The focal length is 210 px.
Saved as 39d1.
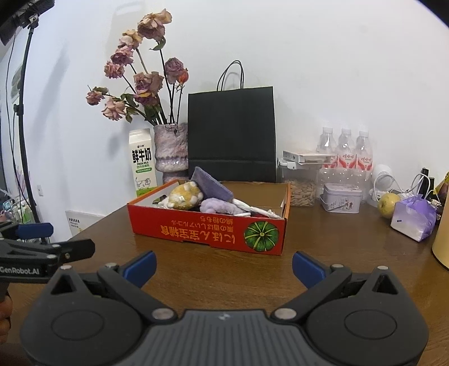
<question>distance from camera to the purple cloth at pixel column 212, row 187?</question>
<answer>17.3 inches or so.</answer>
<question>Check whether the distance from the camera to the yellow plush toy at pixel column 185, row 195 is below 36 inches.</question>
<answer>Yes.</answer>
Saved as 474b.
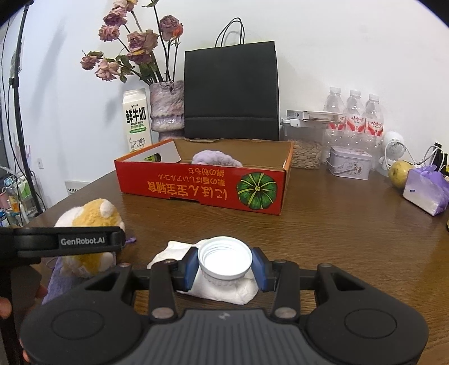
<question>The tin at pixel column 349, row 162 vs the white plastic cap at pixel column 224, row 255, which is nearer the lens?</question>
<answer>The white plastic cap is nearer.</answer>
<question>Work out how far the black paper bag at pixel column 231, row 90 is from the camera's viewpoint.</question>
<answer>I'd say 18.5 inches.</answer>
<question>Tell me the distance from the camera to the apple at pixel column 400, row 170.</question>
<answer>14.1 inches or so.</answer>
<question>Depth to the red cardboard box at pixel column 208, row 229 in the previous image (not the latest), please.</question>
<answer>It's about 14.6 inches away.</answer>
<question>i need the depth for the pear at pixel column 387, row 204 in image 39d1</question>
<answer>About 16.6 inches.</answer>
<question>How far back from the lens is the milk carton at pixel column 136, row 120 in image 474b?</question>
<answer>It's 21.0 inches away.</answer>
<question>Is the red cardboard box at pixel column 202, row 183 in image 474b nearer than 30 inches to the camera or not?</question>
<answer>Yes.</answer>
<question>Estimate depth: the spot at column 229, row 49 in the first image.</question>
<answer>Approximately 21.8 inches.</answer>
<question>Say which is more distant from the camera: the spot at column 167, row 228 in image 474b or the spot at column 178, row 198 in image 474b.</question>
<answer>The spot at column 178, row 198 in image 474b is more distant.</answer>
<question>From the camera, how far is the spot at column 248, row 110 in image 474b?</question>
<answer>The depth is 18.9 inches.</answer>
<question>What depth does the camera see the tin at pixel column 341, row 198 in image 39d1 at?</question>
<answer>About 19.4 inches from the camera.</answer>
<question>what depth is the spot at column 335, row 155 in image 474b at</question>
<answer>About 17.4 inches.</answer>
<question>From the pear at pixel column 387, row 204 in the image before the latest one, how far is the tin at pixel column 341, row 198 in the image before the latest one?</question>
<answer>I get 5.3 inches.</answer>
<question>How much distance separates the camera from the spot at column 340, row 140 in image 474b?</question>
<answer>Depth: 19.2 inches.</answer>
